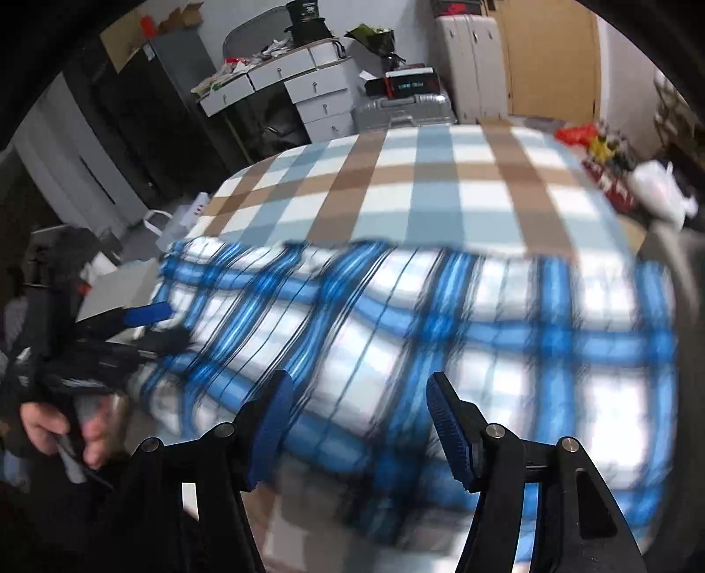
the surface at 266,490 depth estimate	14.8cm.
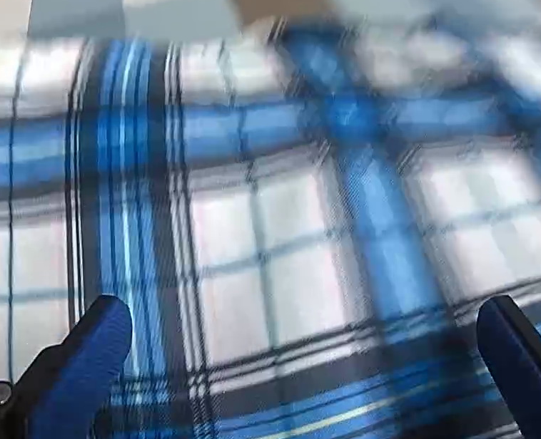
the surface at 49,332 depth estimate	13.3cm.
